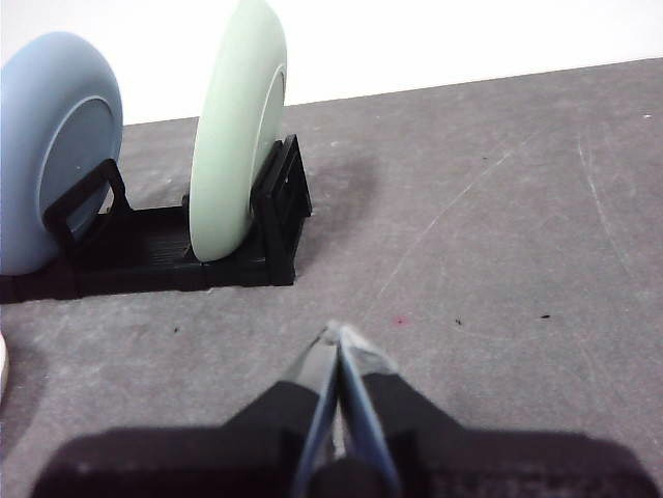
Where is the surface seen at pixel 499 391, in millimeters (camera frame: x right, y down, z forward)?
(87, 78, 255)

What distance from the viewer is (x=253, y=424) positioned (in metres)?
0.08

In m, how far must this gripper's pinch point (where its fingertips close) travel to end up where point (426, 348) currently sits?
0.17

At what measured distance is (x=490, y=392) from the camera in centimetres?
25.5

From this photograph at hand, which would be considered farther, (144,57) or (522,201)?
(144,57)

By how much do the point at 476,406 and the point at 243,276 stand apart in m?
0.20

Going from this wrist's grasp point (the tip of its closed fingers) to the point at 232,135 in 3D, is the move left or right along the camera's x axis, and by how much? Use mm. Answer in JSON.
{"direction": "left", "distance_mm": 63}

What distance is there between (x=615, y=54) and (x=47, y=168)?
750 mm

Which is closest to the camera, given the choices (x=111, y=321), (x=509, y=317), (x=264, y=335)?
(x=509, y=317)

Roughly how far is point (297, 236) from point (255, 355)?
0.14 meters

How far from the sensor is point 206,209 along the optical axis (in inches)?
11.37

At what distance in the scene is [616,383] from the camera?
0.25m

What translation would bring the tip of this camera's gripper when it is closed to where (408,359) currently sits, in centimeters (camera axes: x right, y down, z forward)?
(4.2, 4.2, 15.0)

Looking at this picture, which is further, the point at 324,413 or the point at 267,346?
the point at 267,346

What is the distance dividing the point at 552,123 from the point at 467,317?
345 mm

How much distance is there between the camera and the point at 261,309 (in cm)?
34.4

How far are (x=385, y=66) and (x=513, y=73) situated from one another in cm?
19.6

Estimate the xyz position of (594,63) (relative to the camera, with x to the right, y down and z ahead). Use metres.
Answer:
(0.382, -0.276, 0.705)

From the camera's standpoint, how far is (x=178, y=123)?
0.77 meters

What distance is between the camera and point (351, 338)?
0.12 meters

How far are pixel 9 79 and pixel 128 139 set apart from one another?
46.5 centimetres

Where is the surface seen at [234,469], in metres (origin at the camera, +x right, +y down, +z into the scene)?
(-0.012, 0.025, 0.052)

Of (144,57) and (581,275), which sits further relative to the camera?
(144,57)

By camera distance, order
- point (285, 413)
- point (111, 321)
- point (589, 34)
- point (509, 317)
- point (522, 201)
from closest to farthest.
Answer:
point (285, 413) < point (509, 317) < point (111, 321) < point (522, 201) < point (589, 34)

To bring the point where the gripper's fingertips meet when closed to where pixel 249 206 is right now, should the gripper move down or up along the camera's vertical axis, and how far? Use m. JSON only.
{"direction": "up", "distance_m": 0.055}

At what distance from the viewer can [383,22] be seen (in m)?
0.70

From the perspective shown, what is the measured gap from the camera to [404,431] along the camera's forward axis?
7.3 centimetres
